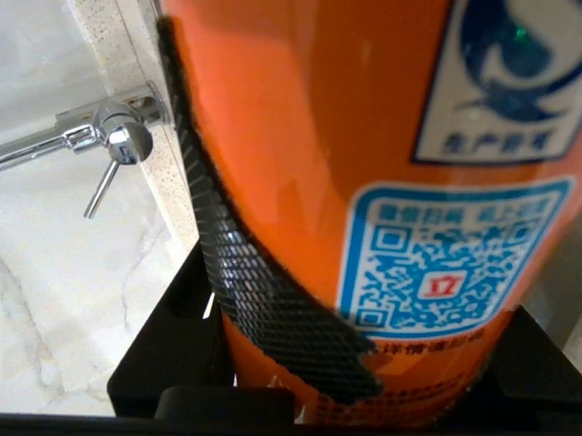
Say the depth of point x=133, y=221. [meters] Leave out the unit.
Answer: 0.574
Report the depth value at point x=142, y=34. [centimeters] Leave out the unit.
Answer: 41.4
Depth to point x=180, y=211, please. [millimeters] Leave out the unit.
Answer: 597
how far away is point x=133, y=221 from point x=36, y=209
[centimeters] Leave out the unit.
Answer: 12.2
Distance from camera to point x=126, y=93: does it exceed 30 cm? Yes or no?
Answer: Yes.
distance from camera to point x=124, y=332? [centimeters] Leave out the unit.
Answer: 65.7
